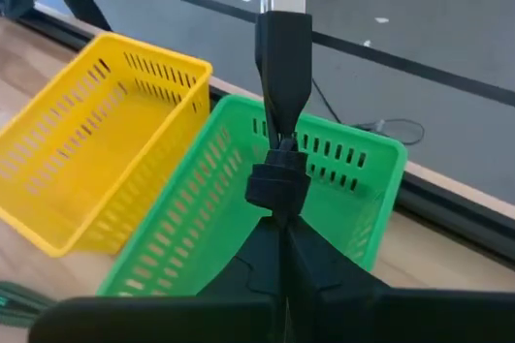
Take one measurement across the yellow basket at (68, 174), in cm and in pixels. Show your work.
Physical size ~ 15.4 cm
Edge pixels: (22, 233), (162, 49)
Apparent size = sqrt((162 - 22)**2 + (233 - 49)**2) = 231 px
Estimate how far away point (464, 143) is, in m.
1.111
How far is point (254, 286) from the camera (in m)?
0.061
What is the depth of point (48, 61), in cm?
33.9
